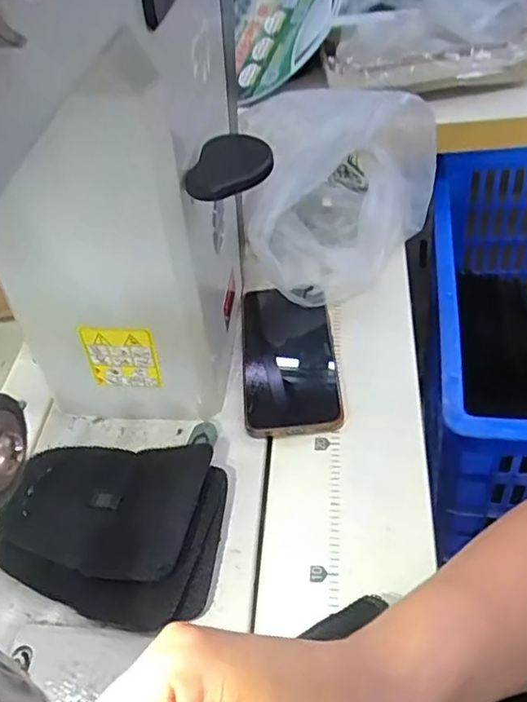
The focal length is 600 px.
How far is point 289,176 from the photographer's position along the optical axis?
0.509m

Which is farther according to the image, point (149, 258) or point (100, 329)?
point (100, 329)

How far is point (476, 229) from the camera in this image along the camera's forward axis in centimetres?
84.4

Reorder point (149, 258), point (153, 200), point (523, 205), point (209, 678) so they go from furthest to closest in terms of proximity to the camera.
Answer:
point (523, 205) > point (149, 258) > point (153, 200) > point (209, 678)

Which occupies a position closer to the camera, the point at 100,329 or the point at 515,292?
the point at 100,329

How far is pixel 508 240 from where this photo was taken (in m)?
0.856

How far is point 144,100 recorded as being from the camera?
0.919 ft

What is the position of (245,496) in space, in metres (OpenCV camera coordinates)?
(-0.012, 0.104, 0.423)

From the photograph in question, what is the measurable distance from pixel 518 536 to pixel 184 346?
0.239 m

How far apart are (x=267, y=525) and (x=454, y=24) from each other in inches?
21.39

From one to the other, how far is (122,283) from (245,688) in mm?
245

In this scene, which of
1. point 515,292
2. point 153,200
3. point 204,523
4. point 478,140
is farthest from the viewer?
point 515,292

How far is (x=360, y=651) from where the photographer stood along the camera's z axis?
20.8 cm

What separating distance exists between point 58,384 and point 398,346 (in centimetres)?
27.6

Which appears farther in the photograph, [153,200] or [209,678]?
[153,200]

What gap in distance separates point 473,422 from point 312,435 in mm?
143

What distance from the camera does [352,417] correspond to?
17.94 inches

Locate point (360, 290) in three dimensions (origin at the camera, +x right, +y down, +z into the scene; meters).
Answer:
(0.087, -0.054, 0.540)

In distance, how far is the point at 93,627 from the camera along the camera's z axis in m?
0.362

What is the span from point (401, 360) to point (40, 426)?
0.297 meters

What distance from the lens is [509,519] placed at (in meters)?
0.315

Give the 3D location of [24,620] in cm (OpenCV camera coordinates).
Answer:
(-14.8, 16.7, 36.8)

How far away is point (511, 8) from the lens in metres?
0.614
